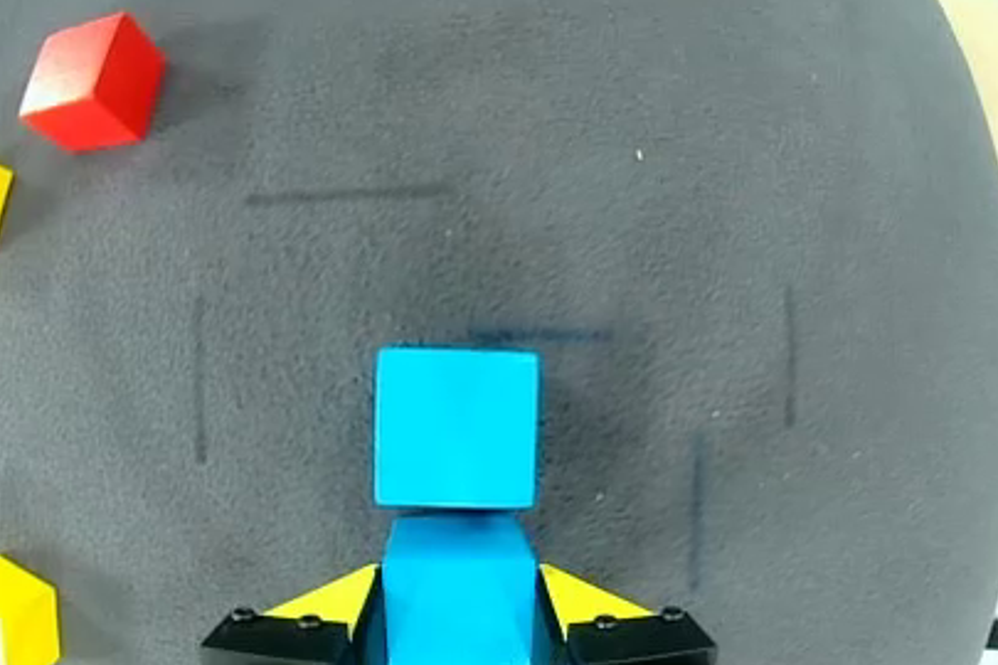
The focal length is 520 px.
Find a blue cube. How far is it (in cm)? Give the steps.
Pixel: (452, 407)
Opposite edges: (375, 428), (535, 428)
Size in pixels = 535 - 375 = 160 px
Real size ≈ 3.0 cm
Depth = focal length × real size / size in pixels = 520 × 3.0 / 160 = 9.8 cm
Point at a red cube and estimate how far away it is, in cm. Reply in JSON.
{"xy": [92, 94], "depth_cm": 8.9}
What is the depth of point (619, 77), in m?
0.128
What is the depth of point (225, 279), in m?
0.120
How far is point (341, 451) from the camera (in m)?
0.123
